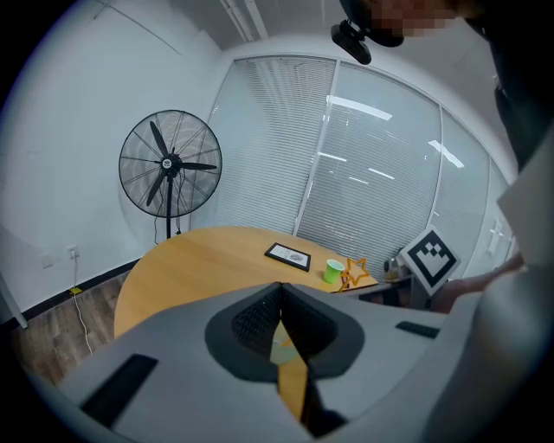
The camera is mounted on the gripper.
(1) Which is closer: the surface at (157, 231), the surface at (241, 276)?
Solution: surface at (241, 276)
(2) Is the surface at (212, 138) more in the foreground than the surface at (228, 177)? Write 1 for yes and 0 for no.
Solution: 1
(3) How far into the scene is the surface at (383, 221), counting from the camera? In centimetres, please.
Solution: 84.6
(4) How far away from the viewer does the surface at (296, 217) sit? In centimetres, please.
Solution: 99.6
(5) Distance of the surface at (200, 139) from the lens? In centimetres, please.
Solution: 76.9
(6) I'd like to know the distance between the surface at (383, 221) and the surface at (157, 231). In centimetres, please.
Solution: 189.7
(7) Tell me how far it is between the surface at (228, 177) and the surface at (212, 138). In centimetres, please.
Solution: 34.7
